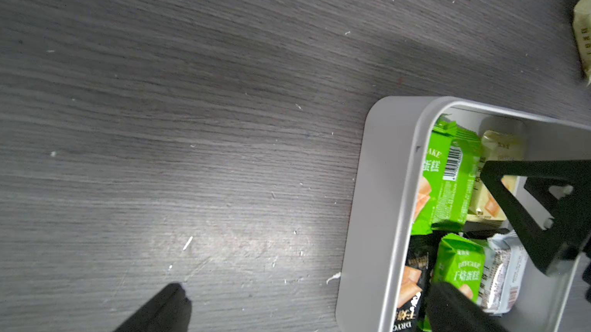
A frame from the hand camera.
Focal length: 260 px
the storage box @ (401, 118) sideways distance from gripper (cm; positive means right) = 6.0
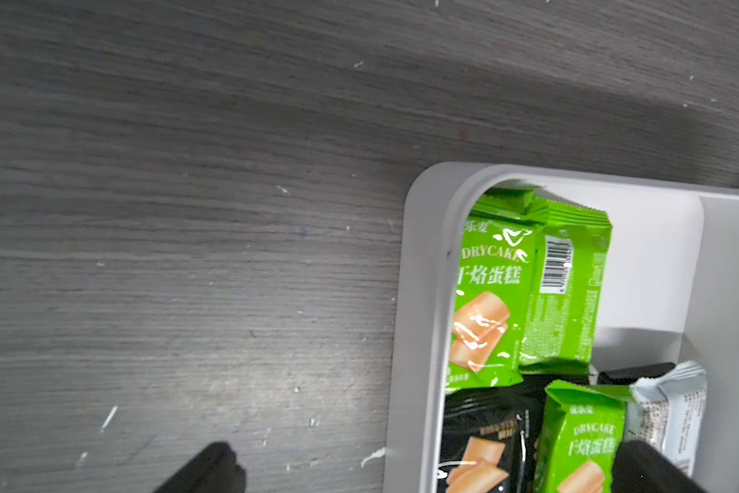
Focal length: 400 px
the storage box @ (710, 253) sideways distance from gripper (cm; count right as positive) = 17.1
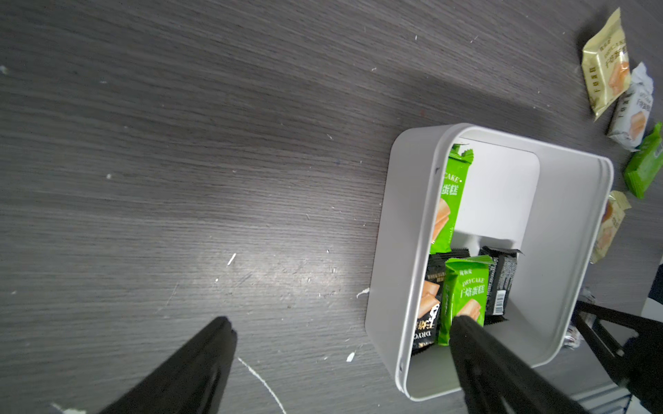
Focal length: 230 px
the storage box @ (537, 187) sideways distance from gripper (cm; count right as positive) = 21.8
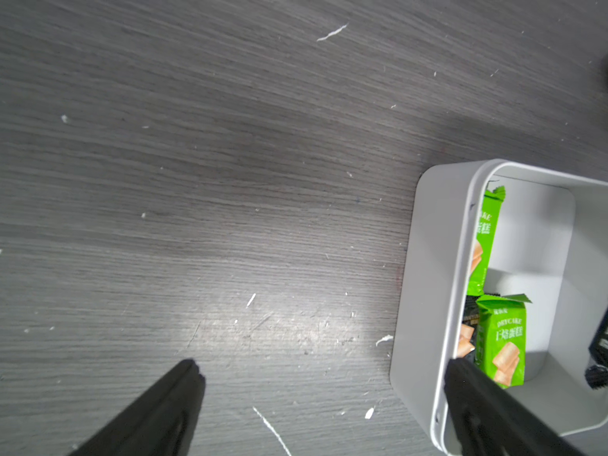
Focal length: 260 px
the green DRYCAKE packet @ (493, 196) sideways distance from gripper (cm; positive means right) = 12.6
